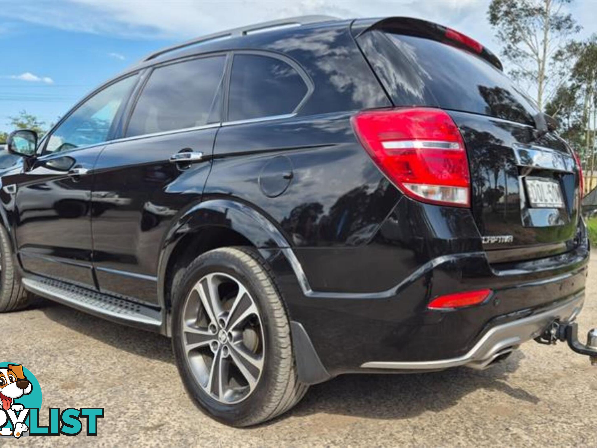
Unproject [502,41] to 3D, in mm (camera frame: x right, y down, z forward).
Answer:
(10525, -9432, 28026)

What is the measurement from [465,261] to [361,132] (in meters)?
0.60

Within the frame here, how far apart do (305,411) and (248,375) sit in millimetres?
390

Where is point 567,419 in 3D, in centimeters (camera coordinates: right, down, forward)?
(123, 89, 248)

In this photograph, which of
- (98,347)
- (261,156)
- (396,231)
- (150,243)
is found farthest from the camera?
(98,347)

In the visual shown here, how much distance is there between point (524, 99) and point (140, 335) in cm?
281

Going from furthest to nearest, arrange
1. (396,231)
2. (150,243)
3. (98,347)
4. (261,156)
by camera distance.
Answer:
(98,347), (150,243), (261,156), (396,231)

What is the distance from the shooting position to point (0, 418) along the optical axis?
2478mm

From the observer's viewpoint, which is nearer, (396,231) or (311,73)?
(396,231)

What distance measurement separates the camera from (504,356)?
2.29 m

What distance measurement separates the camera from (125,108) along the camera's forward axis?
3.37 m

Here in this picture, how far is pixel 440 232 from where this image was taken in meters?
1.92

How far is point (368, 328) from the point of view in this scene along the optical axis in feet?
6.55

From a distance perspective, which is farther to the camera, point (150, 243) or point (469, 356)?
point (150, 243)

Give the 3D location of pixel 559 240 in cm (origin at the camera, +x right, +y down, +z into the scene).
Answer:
(120, 8, 248)

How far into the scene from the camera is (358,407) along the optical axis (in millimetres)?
2571

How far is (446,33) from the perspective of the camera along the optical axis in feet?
8.70

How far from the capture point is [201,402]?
247 centimetres

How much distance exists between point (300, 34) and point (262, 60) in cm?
23

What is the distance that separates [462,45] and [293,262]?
148cm

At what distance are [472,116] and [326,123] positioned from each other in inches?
23.3

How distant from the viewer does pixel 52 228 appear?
3645 millimetres
